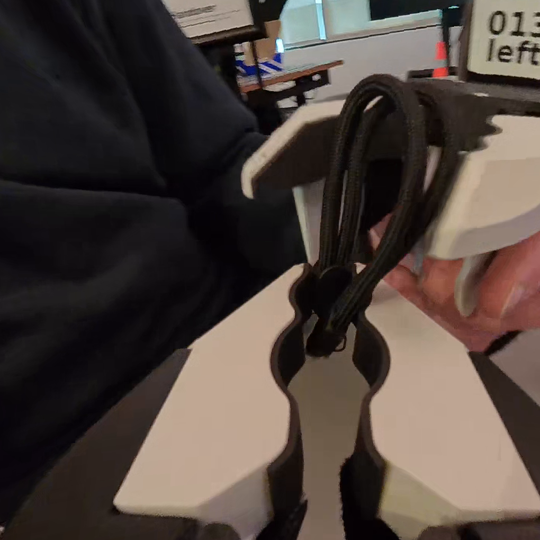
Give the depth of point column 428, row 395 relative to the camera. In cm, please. Approximately 7.8 cm
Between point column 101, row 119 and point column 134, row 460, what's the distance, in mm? Approximately 326 mm
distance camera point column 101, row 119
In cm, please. Approximately 34.9 cm
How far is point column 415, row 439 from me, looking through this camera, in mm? Approximately 69 mm
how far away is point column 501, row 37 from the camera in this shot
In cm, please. Approximately 17.8 cm
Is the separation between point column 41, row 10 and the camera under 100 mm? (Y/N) N
